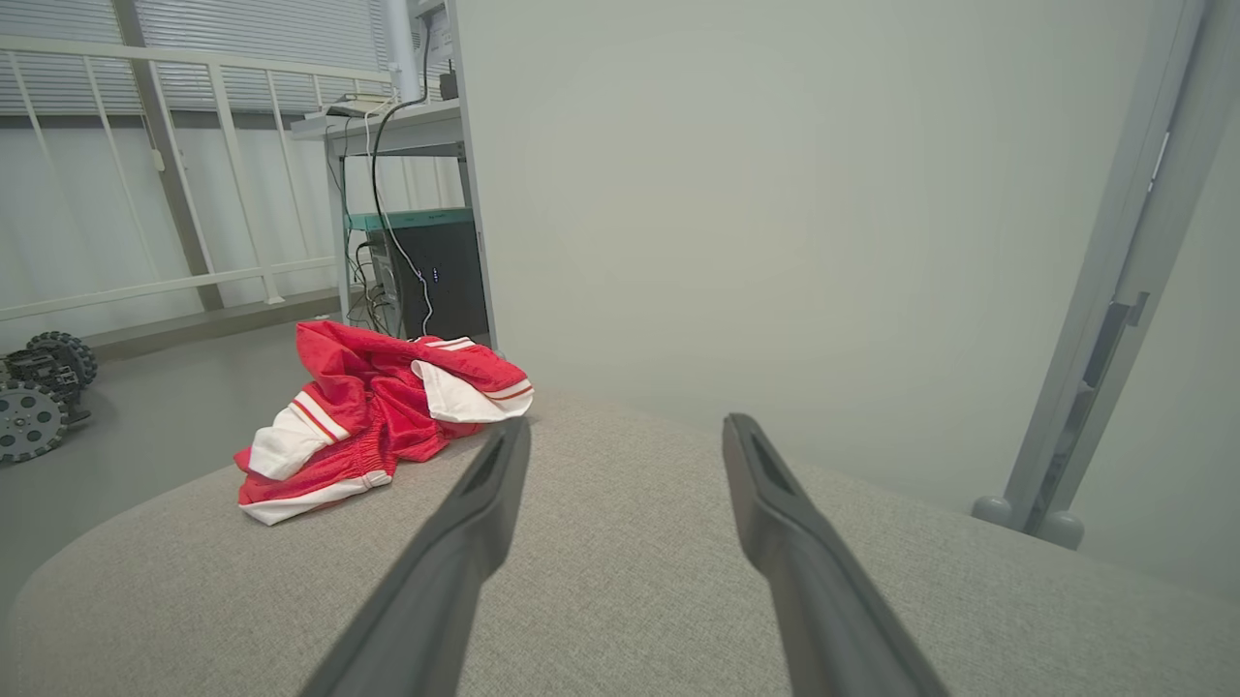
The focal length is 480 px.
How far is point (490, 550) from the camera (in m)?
0.081
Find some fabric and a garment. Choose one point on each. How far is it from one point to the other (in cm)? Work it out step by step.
Fabric: pixel (196, 603), depth: about 28.7 cm
Garment: pixel (402, 395), depth: about 43.9 cm
Offset across the image: about 14.1 cm
Depth offset = 43.9 - 28.7 = 15.2 cm
Distance = sqrt(offset across the image^2 + depth offset^2) = sqrt(14.1^2 + 15.2^2) = 20.7 cm
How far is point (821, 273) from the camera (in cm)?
62.1
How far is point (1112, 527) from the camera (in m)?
0.517
